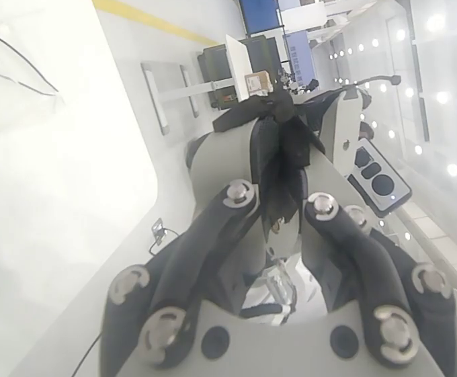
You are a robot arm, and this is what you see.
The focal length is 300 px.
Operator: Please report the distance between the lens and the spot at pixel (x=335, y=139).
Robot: 14.4 centimeters
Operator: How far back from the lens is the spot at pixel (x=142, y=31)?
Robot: 211.7 centimeters
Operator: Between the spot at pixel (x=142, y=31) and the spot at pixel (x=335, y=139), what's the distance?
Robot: 235.2 centimeters
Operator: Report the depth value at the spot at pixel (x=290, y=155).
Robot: 11.6 centimeters
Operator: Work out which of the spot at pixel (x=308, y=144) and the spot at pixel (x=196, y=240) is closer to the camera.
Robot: The spot at pixel (x=196, y=240)
